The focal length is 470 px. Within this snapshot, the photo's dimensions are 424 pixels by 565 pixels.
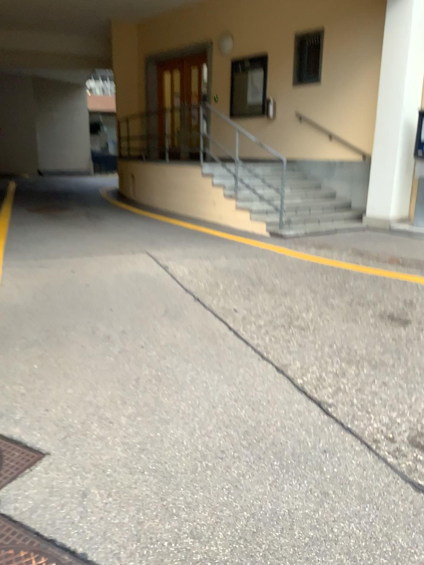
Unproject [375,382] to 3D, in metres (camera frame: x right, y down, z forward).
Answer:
(0.97, 0.62, 2.78)

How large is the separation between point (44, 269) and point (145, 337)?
1831 millimetres

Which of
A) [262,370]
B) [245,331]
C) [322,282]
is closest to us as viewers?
[262,370]

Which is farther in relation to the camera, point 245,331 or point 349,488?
point 245,331

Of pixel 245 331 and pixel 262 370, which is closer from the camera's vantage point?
pixel 262 370

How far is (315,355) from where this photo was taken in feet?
10.2

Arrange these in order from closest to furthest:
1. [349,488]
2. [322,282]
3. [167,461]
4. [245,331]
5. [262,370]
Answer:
[349,488], [167,461], [262,370], [245,331], [322,282]

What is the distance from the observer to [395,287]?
4574mm

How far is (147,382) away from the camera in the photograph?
273 cm

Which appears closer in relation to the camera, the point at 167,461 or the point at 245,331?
the point at 167,461

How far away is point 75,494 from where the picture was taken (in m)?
1.88

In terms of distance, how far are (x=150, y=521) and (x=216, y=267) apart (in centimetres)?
326

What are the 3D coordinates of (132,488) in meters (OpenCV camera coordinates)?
(-0.32, 0.86, 1.92)

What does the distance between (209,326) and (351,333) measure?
3.40 feet

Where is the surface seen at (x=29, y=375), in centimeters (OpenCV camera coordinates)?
(-108, 58, 278)

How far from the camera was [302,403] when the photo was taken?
2.55m

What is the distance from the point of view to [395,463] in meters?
2.10

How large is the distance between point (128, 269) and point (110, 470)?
9.27 ft

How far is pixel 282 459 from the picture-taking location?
2.12 meters

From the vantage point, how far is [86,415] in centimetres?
240

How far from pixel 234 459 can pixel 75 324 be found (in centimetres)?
184

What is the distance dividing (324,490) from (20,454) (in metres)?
1.33

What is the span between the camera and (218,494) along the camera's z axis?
1.90m
